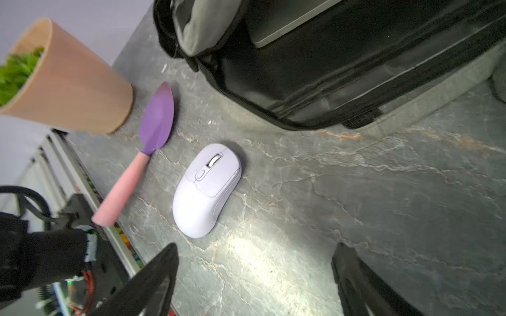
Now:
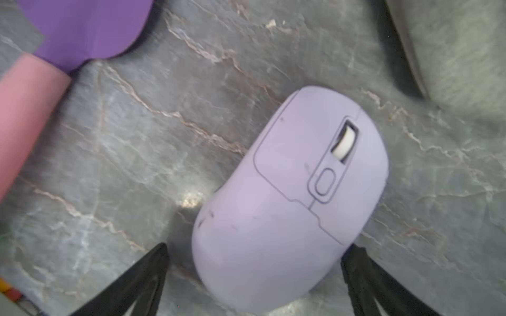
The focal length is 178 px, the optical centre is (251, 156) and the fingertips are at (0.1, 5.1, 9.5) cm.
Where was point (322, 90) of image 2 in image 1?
[215, 144]
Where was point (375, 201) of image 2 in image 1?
[229, 180]
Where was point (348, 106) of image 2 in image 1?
[220, 148]
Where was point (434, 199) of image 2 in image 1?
[281, 184]
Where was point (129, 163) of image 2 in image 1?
[162, 183]
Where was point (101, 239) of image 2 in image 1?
[152, 214]
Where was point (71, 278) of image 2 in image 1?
[142, 230]
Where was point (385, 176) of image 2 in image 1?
[236, 170]
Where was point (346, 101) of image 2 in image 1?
[221, 146]
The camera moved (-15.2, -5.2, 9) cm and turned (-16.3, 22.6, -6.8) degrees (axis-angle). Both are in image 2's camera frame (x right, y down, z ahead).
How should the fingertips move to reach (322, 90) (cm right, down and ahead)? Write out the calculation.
Same point in image 1: (215, 144)
Lens distortion: small
With the camera's turn undone = (215, 144) rotated by (16.3, -22.6, 6.8) degrees = (130, 72)
Disparity in x = 130 - 322 = -192 px
Pixels from centre = 130 - 251 = -121 px
Depth = (focal length · move right - pixels from centre · move ahead) / disparity = (178 · (-15.2) - (-121) · 9) / (-192) = (-2705.6 - (-1089)) / (-192) = -1616.6 / (-192) = 8.4 cm
Right of the camera ≈ 3.4 cm
Down from the camera ≈ -2.9 cm
From the fingertips = (right, down, depth) - fingertips = (3.4, -2.9, 8.4) - (0.1, 5.1, 9.5) = (3.3, -8.0, -1.1) cm
Between the fingers? no
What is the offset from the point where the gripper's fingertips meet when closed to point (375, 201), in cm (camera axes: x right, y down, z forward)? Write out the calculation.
Same point in image 1: (229, 180)
Lens distortion: small
With the camera's turn undone = (229, 180) rotated by (16.3, -22.6, 6.8) degrees = (149, 120)
Disparity in x = 149 - 375 = -226 px
Pixels from centre = 149 - 251 = -102 px
Depth = (focal length · move right - pixels from centre · move ahead) / disparity = (178 · (-15.2) - (-102) · 9) / (-226) = (-2705.6 - (-918)) / (-226) = -1787.6 / (-226) = 7.9 cm
Right of the camera = (x - centre x) · depth / focal length = (375 - 251) · 7.9 / 178 = 5.5 cm
Down from the camera = (y - centre y) · depth / focal length = (201 - 156) · 7.9 / 178 = 2.0 cm
From the fingertips = (right, down, depth) - fingertips = (5.5, 2.0, 7.9) - (0.1, 5.1, 9.5) = (5.4, -3.1, -1.6) cm
Between the fingers? no
